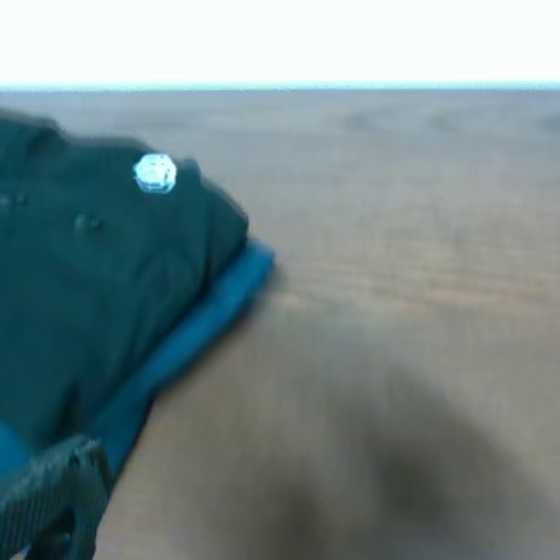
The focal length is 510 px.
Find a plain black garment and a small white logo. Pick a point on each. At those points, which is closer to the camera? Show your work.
Plain black garment: at (31, 266), depth: about 22.9 cm
Small white logo: at (153, 168), depth: about 27.6 cm
Compare the depths: 22.9 < 27.6
Closer: plain black garment
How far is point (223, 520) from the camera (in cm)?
24.7
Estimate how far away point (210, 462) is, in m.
0.267
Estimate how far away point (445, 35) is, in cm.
53.4
